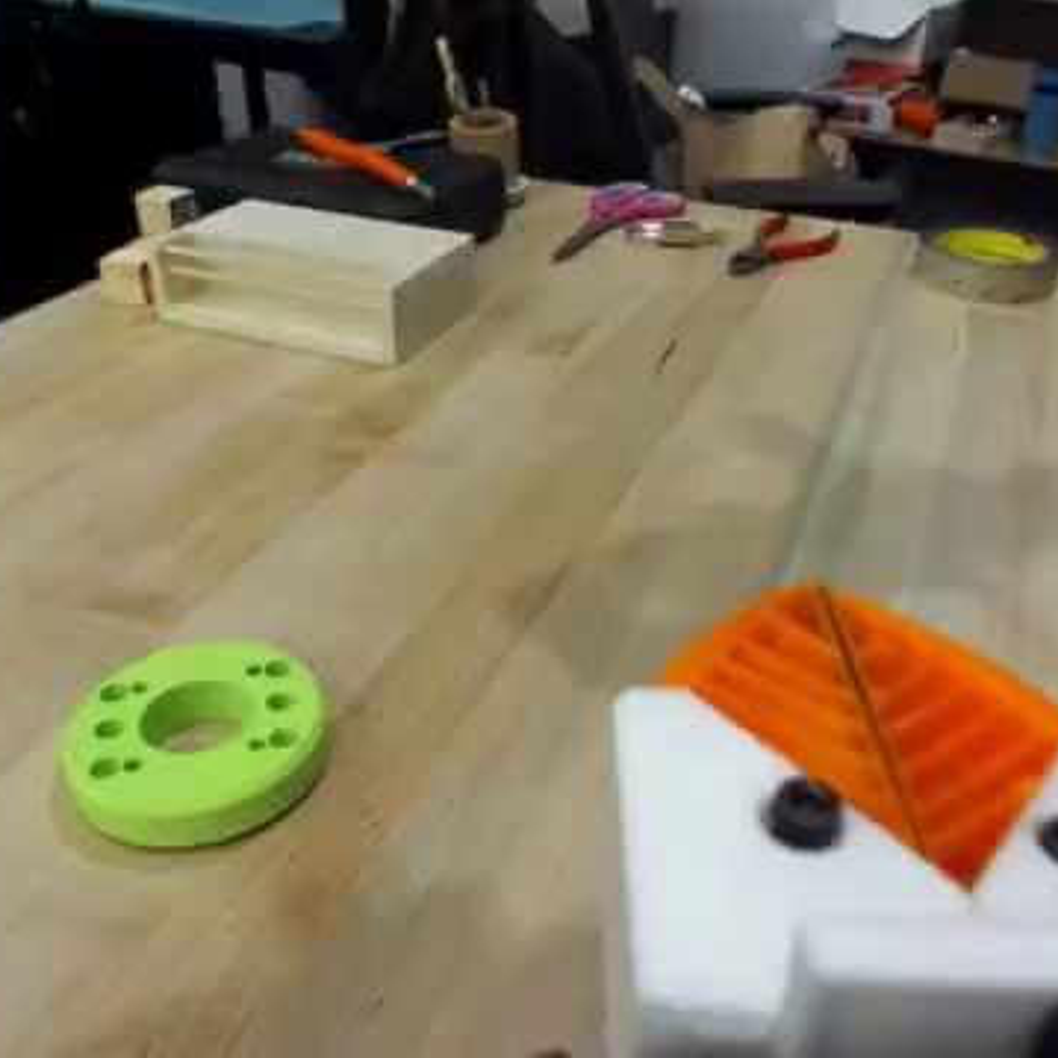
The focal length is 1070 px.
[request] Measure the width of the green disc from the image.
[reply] 0.084 meters.
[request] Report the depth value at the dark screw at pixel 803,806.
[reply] 0.126 meters.
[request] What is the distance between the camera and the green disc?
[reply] 0.345 meters.
